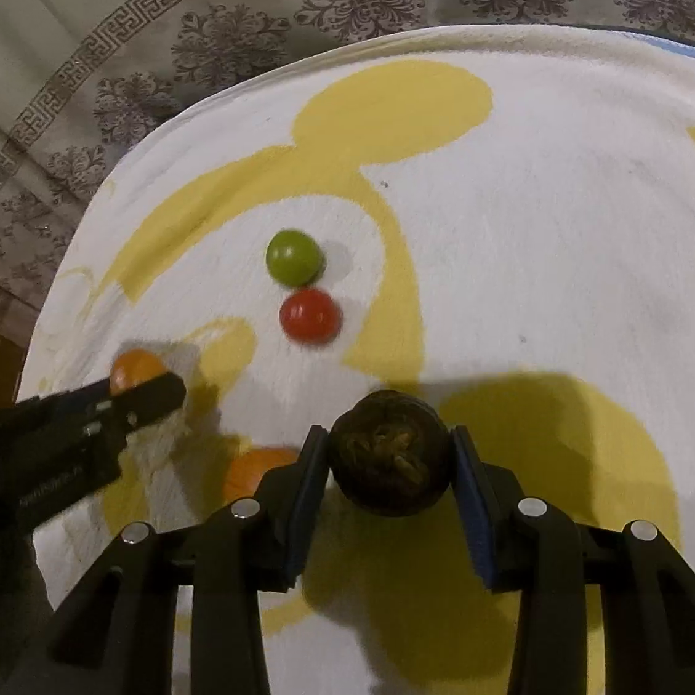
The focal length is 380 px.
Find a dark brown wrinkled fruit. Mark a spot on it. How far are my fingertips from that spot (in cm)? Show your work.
Where the fingertips would meet: at (388, 447), depth ≈ 12.9 cm
Dark brown wrinkled fruit: at (388, 451), depth ≈ 10.2 cm
Forward = object depth - fingertip depth = 10.2 - 12.9 = -2.7 cm
Right of the fingertips ≈ 0.0 cm
Down from the fingertips ≈ -0.7 cm
Total distance = sqrt(forward^2 + right^2 + down^2) = sqrt((-2.7)^2 + 0.0^2 + (-0.7)^2) = 2.8 cm
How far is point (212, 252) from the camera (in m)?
0.23
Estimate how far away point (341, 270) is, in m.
0.20
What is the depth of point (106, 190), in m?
0.35
